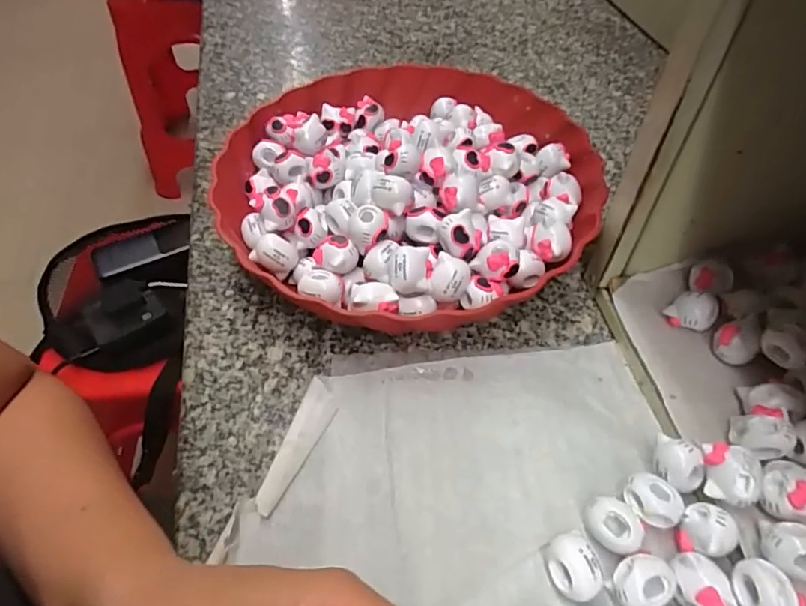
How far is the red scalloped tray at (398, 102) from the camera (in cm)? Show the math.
Edges: (207, 197), (607, 197)
Physical size ~ 26.7 cm
Size in the image = 607 - 207 = 400 px
Focal length ~ 540 px
Distance from the camera = focal length * physical size / size in the image = 540 * 26.7 / 400 = 36.0 cm
